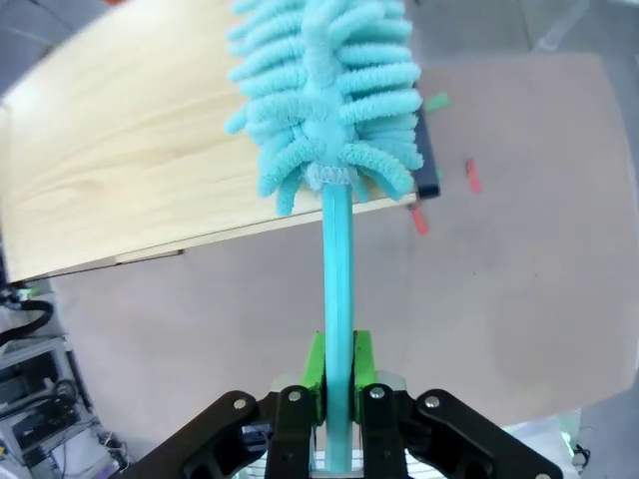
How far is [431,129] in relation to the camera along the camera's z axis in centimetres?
49.4

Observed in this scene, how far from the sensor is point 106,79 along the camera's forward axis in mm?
219

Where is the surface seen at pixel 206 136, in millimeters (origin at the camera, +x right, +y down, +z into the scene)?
(-69, -68, 205)

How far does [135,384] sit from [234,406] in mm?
721

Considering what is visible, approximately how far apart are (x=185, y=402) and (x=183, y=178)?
58.6 centimetres

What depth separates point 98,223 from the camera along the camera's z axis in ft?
0.75

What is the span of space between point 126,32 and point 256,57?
18.9cm

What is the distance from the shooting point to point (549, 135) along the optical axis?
0.45m

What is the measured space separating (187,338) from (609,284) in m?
0.75

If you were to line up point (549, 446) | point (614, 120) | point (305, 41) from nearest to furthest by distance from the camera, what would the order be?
point (305, 41) → point (614, 120) → point (549, 446)

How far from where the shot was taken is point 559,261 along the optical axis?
470 mm

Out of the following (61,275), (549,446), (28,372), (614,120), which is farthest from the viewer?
(28,372)

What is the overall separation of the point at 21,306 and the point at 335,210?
64.4cm

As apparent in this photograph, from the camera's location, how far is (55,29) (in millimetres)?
1610

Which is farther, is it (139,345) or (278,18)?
(139,345)

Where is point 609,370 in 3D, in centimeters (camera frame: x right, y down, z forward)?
(51.2, 21.8, 45.8)

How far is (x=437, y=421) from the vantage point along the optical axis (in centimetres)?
8.9

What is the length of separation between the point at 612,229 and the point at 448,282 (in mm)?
300

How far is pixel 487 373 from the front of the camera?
0.51 m

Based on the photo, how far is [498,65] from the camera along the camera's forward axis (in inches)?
18.05

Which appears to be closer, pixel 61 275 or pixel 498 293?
pixel 498 293

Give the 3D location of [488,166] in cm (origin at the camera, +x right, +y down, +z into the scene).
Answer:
(25.0, -12.0, 48.1)

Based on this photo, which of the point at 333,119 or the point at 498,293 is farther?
the point at 498,293
